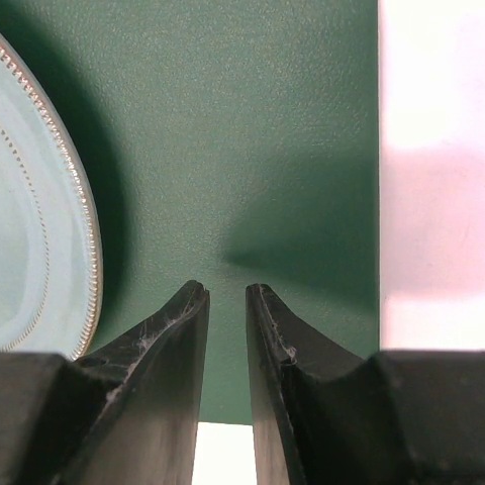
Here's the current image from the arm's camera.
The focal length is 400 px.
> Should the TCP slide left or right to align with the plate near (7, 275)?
left
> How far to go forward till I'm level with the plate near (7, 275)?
2.7 centimeters
